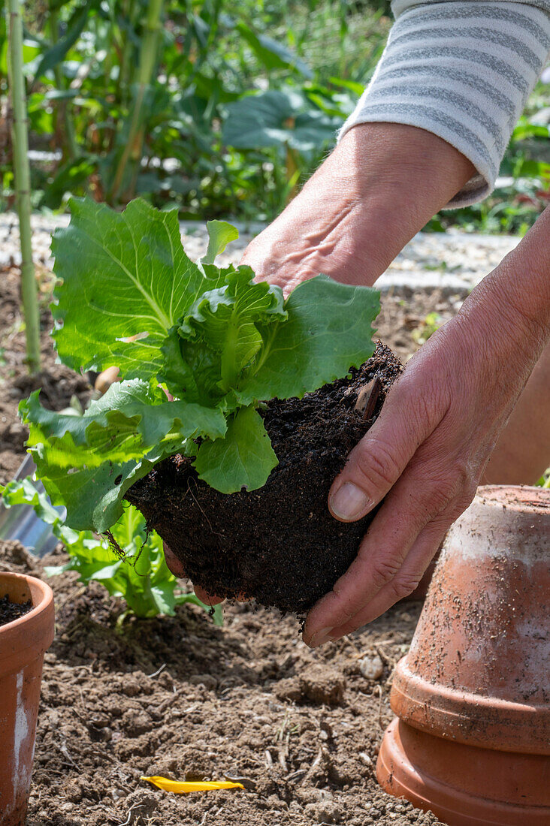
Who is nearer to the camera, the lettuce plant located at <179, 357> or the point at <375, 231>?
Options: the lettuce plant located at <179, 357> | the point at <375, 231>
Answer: the lettuce plant located at <179, 357>
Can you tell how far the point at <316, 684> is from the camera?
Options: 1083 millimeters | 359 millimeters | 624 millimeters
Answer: 624 millimeters
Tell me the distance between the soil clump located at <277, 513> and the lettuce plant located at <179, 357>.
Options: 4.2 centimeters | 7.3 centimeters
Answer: 7.3 centimeters
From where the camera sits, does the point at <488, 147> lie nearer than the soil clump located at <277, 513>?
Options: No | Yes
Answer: No
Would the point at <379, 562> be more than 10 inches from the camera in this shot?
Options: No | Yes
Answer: Yes
